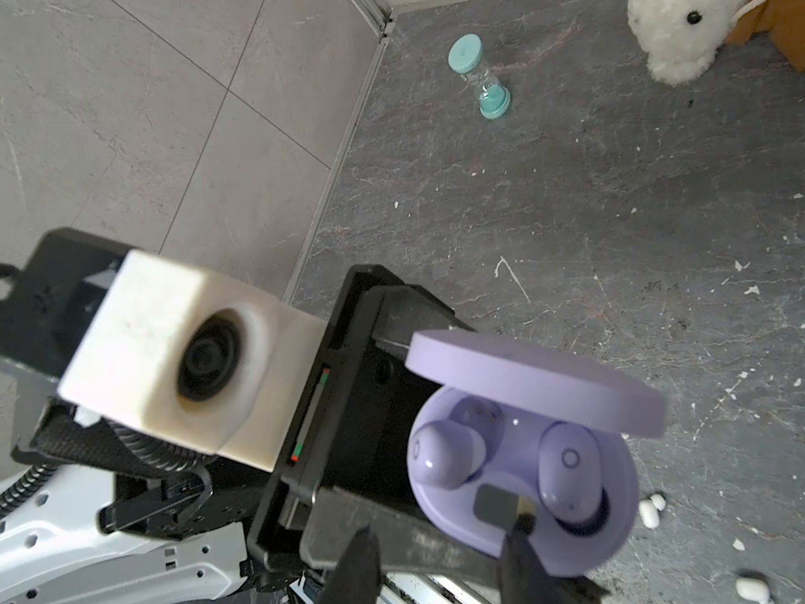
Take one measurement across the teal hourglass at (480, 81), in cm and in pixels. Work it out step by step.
Physical size: about 10.8 cm
Edge pixels: (457, 39), (500, 116)
Apparent size = sqrt((500 - 457)^2 + (116 - 39)^2) = 88 px
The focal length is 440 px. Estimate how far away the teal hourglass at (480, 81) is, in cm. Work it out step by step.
Depth = focal length * physical size / apparent size = 440 * 10.8 / 88 = 54.0 cm
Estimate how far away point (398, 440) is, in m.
0.16
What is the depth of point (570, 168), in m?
0.53
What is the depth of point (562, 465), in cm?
10.4
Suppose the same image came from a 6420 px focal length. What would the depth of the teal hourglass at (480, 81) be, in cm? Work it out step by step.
Depth = focal length * physical size / apparent size = 6420 * 10.8 / 88 = 787.9 cm
